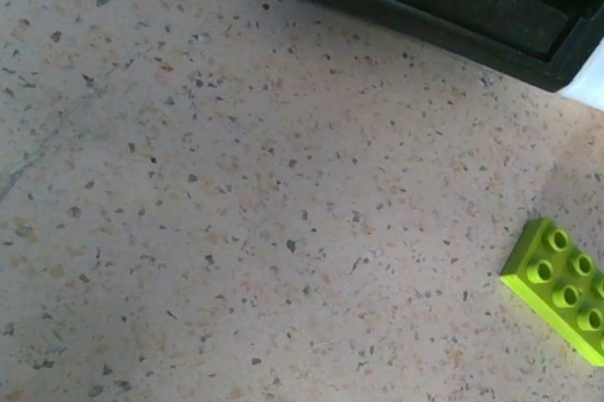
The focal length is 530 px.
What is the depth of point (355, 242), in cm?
18.9
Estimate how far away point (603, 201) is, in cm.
24.4
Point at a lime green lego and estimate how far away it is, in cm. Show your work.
Pixel: (547, 272)
Opposite edges: (546, 319), (595, 267)
Apparent size = √((595 - 546)² + (319 - 267)²) = 71 px
True size ≈ 3.0 cm
Depth = focal length × true size / apparent size = 530 × 3.0 / 71 = 22.4 cm
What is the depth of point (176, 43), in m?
0.171
